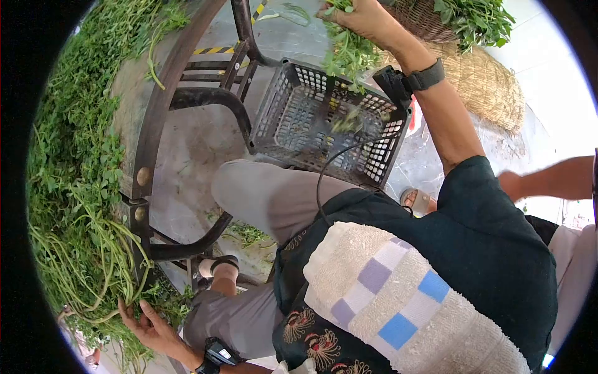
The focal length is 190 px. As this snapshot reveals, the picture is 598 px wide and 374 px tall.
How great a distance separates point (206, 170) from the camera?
945mm

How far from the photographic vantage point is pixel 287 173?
39.4 cm

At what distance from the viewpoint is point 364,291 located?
14.1cm

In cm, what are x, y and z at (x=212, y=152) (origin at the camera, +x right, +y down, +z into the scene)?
(-57.3, -21.1, 93.5)

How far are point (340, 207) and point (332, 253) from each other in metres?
0.16

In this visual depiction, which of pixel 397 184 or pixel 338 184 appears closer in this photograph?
pixel 338 184

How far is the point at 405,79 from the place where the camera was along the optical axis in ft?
0.67

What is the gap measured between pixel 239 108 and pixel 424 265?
26.95 inches

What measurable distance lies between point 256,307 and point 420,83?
48.0 cm

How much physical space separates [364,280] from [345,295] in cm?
2.3

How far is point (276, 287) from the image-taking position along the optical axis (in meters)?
0.34

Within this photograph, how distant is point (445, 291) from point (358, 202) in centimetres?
25.6

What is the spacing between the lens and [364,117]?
0.85 metres

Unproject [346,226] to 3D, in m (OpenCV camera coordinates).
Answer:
(0.030, 0.037, 0.193)

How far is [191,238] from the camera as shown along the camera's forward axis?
970 mm

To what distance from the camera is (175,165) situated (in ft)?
3.09

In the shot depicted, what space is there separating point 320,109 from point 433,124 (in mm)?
694

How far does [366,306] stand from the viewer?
13.1 centimetres

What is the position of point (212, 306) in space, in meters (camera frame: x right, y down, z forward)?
(-0.223, 0.247, 0.311)
